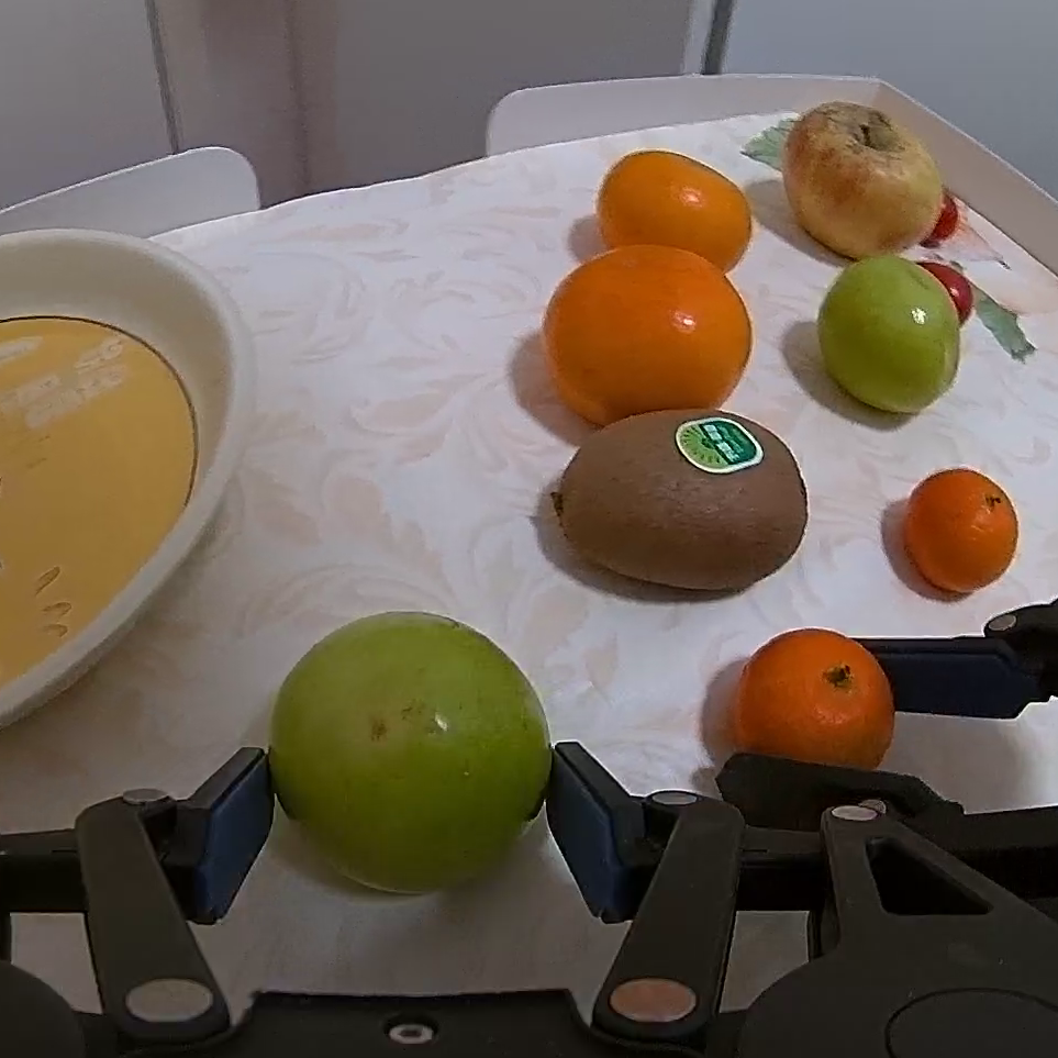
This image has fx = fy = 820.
Suppose the kiwi at pixel 688,499 is centered in the frame; which way should the camera turn to center the green apple at pixel 408,737 instead, left or right?
left

In a frame centered on the green apple at pixel 408,737 with image x pointing right, is the x coordinate of the kiwi at pixel 688,499 positive or negative?
positive

